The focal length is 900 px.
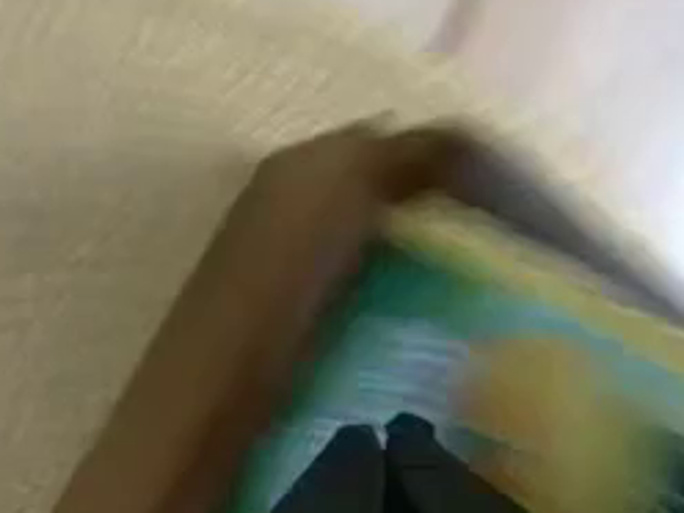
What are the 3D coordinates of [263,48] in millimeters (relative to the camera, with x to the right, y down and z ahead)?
(-15, -40, 177)

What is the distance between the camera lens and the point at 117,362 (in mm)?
164

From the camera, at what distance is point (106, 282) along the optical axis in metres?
0.16

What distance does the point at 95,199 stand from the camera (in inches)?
6.42

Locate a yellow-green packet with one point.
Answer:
[591, 464]

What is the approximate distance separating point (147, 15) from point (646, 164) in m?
0.12

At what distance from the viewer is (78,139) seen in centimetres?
16.2

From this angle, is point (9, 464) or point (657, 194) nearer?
point (9, 464)

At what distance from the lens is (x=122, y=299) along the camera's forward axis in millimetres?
165

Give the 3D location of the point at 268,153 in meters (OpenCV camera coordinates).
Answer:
(-0.015, -0.020, 0.177)

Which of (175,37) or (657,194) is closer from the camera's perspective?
(175,37)

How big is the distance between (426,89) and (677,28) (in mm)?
73

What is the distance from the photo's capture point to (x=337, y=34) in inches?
7.25

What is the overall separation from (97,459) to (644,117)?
0.15 m

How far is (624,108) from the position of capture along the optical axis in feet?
0.71

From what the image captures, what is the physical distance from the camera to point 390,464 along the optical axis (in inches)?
3.62
